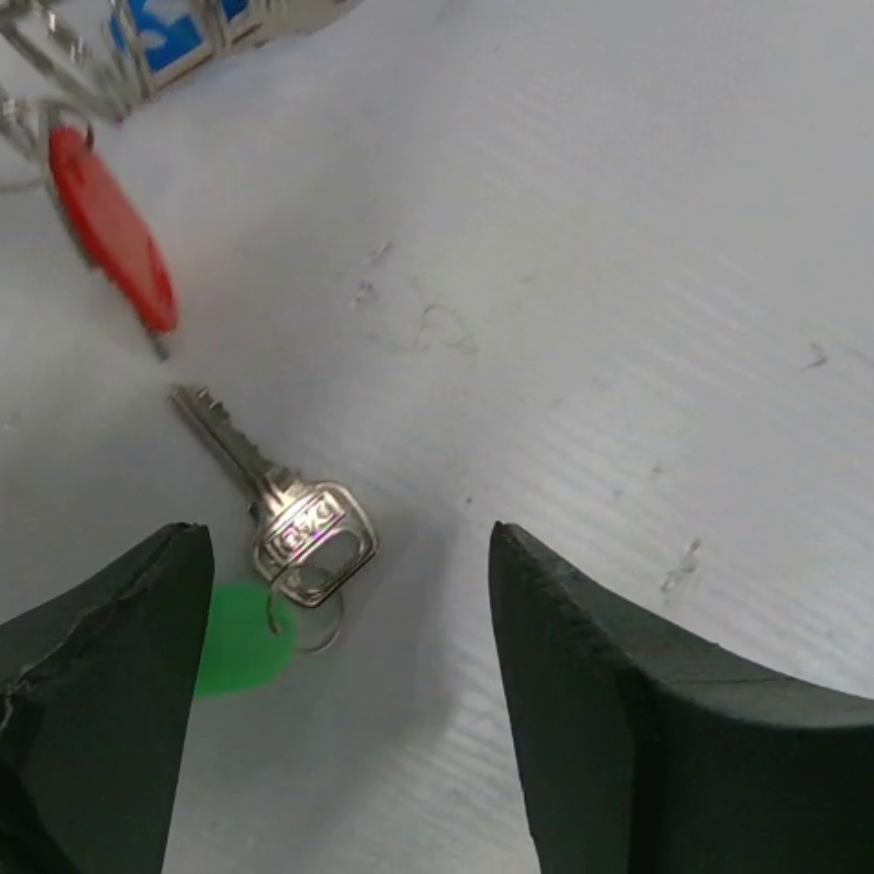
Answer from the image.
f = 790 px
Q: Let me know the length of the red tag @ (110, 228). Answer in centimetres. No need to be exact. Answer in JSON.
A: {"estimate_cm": 4}
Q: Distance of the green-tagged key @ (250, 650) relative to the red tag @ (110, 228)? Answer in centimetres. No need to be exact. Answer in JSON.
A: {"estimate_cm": 8}
